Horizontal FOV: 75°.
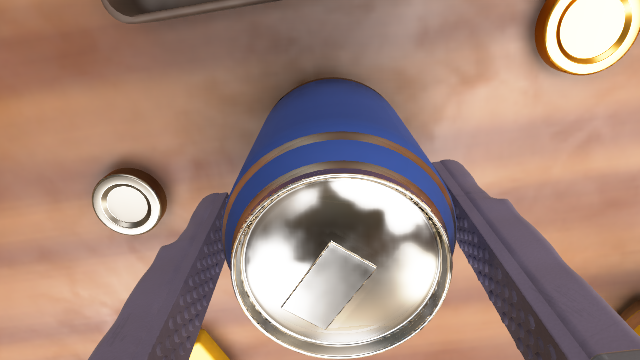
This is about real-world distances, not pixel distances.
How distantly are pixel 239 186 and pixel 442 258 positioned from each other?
0.179 ft

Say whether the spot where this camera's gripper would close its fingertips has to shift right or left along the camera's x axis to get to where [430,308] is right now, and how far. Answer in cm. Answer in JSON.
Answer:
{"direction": "right", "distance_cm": 2.4}

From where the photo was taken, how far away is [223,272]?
0.764ft

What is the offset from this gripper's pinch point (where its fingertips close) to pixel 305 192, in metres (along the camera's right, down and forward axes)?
(-0.008, -0.003, -0.072)

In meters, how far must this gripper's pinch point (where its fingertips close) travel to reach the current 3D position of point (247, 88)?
0.067

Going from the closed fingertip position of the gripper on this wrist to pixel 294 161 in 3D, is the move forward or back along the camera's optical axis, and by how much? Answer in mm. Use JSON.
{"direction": "back", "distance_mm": 69}

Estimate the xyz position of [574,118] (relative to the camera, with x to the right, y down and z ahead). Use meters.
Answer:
(0.122, -0.029, 0.198)

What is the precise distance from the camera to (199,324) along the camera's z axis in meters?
0.118

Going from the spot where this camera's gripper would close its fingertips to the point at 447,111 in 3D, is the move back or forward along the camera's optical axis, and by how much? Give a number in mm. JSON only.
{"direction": "forward", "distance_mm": 29}

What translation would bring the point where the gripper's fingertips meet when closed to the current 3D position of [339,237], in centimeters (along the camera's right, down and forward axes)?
(0.0, 0.8, -6.7)

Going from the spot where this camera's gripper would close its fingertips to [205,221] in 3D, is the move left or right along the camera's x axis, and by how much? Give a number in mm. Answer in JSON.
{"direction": "left", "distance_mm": 44}

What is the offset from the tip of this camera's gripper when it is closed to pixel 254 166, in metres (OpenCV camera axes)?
(-0.021, -0.010, -0.062)

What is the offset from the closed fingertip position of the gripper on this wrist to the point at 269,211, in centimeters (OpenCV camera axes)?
(-1.6, 0.1, -6.9)

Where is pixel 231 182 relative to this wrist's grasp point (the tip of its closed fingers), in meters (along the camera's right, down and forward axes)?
(-0.050, -0.005, 0.043)

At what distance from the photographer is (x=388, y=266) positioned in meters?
0.104

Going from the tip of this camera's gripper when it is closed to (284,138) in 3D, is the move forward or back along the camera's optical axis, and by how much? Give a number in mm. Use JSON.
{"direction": "back", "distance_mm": 61}

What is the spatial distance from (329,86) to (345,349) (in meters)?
0.093

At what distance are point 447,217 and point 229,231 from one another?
56 millimetres

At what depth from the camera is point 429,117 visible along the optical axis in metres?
0.198

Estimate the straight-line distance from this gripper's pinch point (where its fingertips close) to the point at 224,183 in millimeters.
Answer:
69
